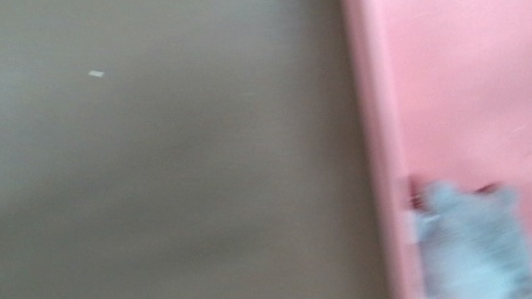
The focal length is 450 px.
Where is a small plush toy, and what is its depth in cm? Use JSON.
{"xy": [474, 244], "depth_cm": 30.6}
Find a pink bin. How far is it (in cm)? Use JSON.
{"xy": [476, 23], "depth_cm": 31.2}
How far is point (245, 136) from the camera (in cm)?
34.6
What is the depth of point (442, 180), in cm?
35.6
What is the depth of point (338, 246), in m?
0.378
